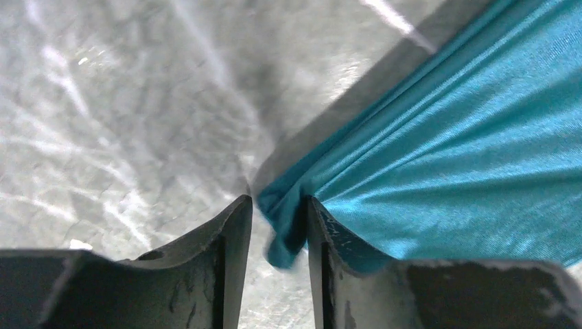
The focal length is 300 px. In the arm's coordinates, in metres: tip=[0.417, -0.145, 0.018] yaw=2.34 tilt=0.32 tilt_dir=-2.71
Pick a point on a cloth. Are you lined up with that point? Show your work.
Cloth: at (445, 176)
Spot straight below the gripper: (277, 196)
Error right in the picture ~ 0.088 m
Error up in the picture ~ 0.008 m
Picture right, in the arm's axes = (cos(yaw), sin(yaw)) = (cos(2.34), sin(2.34)) = (-0.696, 0.718)
Picture up, in the arm's axes = (-sin(yaw), cos(yaw)) = (-0.718, -0.696)
Move = error right * picture right + error up * picture up = 0.088 * (-0.696, 0.718) + 0.008 * (-0.718, -0.696) = (-0.067, 0.058) m
Target = tip + move = (0.417, -0.145) + (-0.067, 0.058) = (0.350, -0.087) m
Distance to move = sqrt((-0.067)**2 + 0.058**2) = 0.089 m
Lined up (within 0.02 m)? 0.089 >= 0.02, so no
